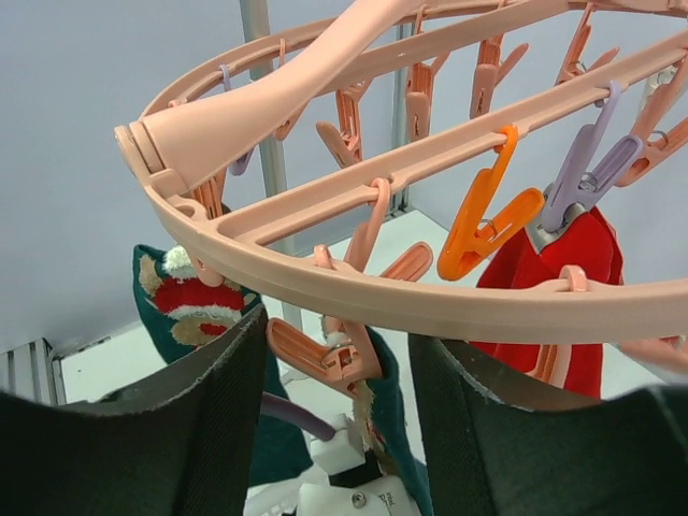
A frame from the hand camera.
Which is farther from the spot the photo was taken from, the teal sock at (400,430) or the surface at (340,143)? surface at (340,143)
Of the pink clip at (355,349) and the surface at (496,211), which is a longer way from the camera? surface at (496,211)
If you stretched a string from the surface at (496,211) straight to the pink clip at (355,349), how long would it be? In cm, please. 66.7
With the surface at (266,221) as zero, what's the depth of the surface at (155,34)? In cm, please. 39.6
